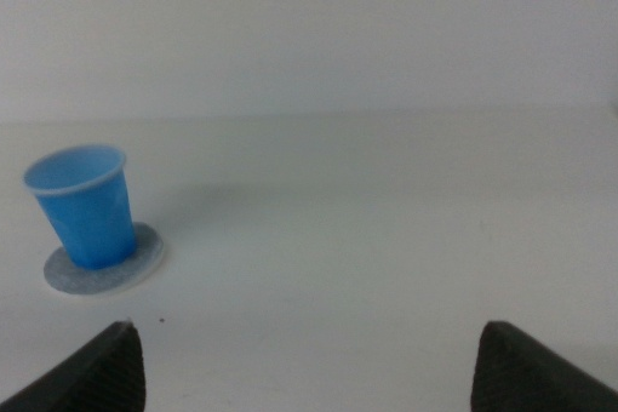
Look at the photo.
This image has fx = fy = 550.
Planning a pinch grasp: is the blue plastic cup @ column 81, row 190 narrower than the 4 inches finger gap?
Yes

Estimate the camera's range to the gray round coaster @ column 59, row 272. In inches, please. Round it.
It's roughly 16 inches from the lens.

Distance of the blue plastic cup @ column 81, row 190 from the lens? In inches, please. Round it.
Roughly 14 inches from the viewpoint.

